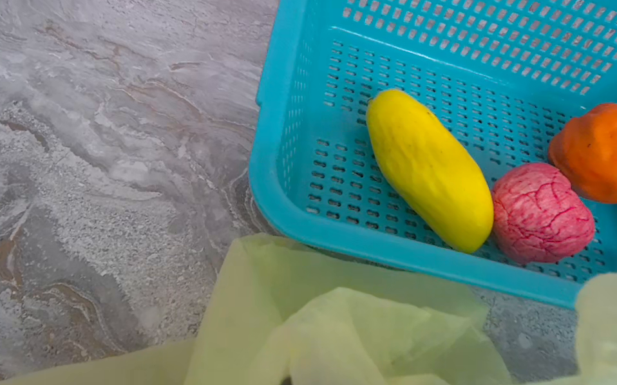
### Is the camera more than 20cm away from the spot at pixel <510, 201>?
Yes

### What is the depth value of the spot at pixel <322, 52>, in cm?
Depth: 37.5cm.

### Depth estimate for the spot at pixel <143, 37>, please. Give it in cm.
Depth: 33.8cm.

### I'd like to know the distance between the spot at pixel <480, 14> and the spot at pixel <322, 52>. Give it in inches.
~5.6in

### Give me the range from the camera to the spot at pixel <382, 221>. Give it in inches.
About 12.9in.

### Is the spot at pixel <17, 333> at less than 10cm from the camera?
No

